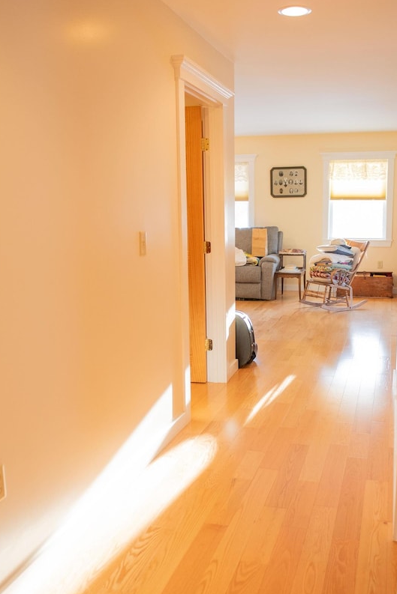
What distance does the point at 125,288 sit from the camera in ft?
9.21

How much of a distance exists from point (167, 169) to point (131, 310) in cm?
86

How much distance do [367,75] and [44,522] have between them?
4189mm

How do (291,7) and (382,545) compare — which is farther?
(291,7)

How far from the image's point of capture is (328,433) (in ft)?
11.7

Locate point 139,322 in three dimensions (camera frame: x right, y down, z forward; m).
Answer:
(-0.28, 0.12, 2.98)

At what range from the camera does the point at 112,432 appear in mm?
2732

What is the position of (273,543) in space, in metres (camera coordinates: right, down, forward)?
(0.29, 0.96, 2.39)

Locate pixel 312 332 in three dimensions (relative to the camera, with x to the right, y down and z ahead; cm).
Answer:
(118, 36, 641)

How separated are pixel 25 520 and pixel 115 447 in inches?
27.7

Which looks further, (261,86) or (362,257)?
(362,257)

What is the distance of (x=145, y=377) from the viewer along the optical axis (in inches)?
121

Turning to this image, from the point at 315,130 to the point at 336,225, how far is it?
1.47 metres

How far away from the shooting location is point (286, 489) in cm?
285

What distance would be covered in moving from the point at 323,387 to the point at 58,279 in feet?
8.90

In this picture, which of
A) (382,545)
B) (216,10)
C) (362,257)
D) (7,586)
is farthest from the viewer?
(362,257)

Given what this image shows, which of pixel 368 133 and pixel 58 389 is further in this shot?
pixel 368 133

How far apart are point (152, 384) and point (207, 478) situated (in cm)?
55

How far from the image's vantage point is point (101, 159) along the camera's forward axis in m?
2.54

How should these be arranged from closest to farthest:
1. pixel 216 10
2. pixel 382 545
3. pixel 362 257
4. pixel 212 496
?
pixel 382 545
pixel 212 496
pixel 216 10
pixel 362 257

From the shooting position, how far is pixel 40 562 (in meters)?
2.20

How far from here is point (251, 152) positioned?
9347 mm

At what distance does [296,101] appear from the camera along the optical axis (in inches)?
241
